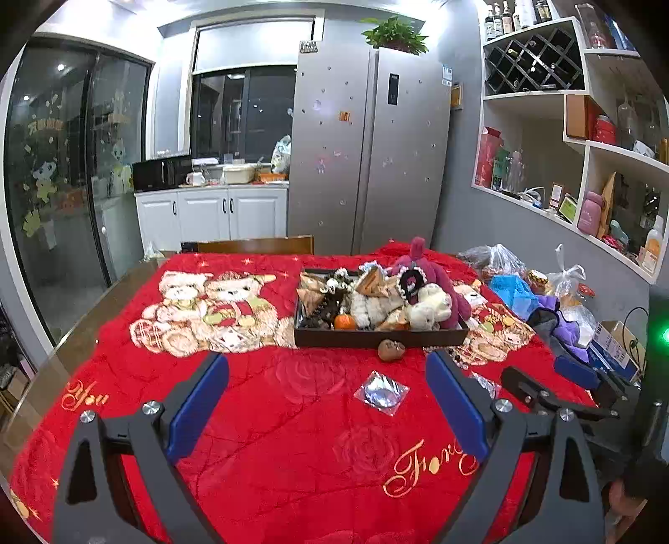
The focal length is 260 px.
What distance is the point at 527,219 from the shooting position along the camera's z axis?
783 millimetres

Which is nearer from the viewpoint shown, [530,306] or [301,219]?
[530,306]

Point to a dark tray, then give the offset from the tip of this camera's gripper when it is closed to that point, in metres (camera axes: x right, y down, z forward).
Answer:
(376,338), offset (0.079, 0.060, 0.276)

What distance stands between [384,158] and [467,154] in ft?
1.576

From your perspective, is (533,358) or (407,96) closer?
(533,358)

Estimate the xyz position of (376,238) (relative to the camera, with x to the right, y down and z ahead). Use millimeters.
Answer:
(290, -248, 1519)

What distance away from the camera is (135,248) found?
6.188 feet

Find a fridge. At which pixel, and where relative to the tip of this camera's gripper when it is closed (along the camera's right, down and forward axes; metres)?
(368, 146), offset (0.220, -0.765, 1.135)

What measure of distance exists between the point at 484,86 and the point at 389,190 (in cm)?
85.3

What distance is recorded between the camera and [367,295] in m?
0.457

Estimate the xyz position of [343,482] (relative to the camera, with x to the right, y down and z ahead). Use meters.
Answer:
(0.016, 0.221, 0.217)

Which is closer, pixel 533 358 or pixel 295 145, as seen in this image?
pixel 533 358

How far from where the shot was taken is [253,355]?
38.5 centimetres

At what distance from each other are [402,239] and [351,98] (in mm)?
890

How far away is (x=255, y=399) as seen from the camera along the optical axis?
12.27 inches

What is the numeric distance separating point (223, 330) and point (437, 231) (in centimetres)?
148.7

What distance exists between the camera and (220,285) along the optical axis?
0.555m

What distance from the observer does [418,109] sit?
1150 millimetres

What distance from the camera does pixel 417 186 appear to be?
4.505 feet
